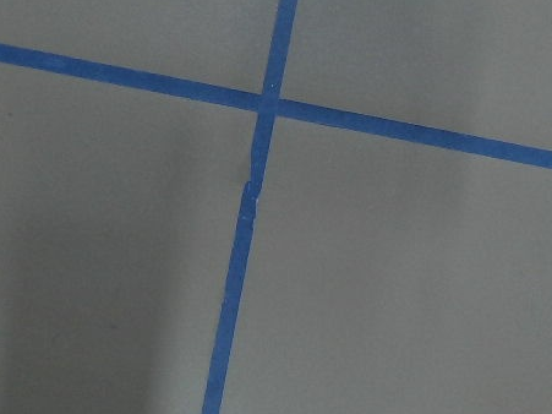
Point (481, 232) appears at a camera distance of 12.9 inches.
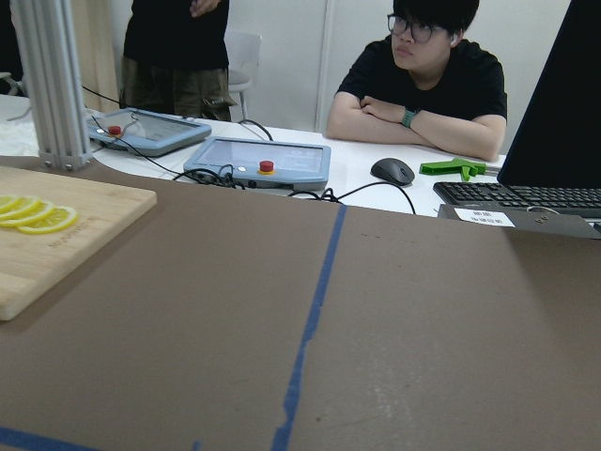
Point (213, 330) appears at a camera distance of 13.8 inches.
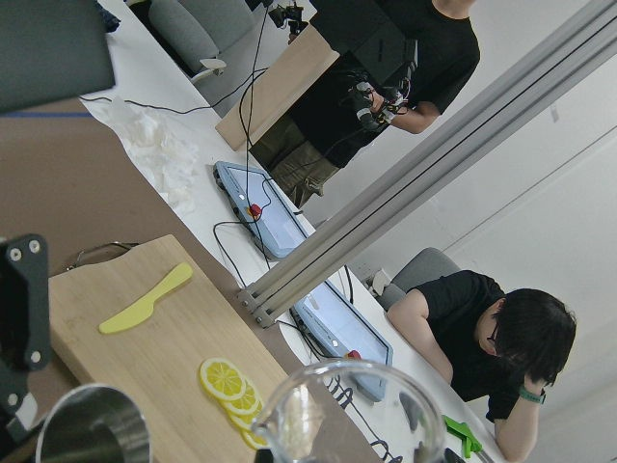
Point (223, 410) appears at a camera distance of 19.6 inches.
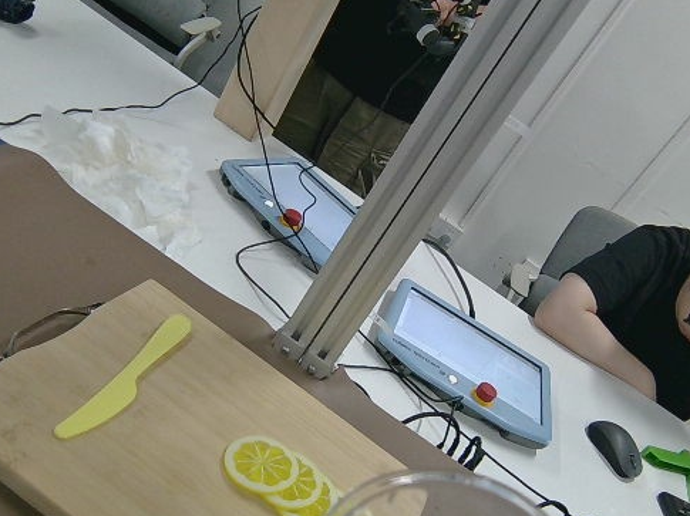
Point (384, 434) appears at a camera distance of 25.3 inches.
